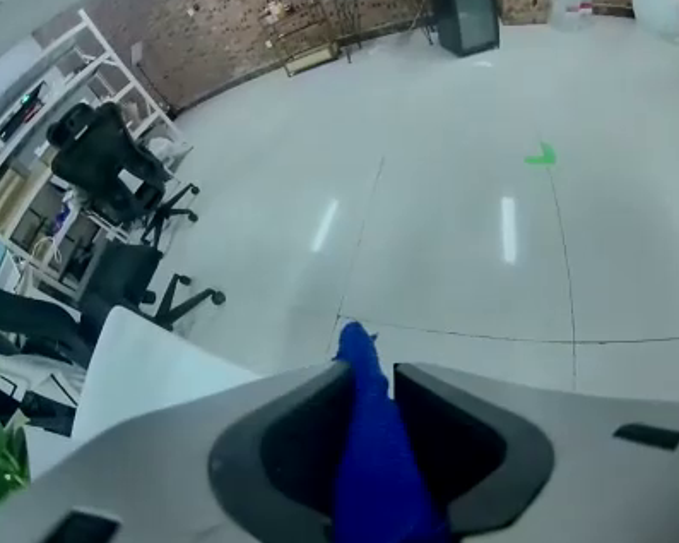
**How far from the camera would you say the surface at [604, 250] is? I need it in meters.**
~0.654 m

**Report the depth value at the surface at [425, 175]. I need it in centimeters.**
~113.4 cm

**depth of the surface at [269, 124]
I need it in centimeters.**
~209.4 cm

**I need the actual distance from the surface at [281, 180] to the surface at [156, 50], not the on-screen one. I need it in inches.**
~180.0 in

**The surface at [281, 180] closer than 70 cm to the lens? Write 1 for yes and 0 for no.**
0

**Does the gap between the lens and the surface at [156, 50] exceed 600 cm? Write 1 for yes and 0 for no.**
0

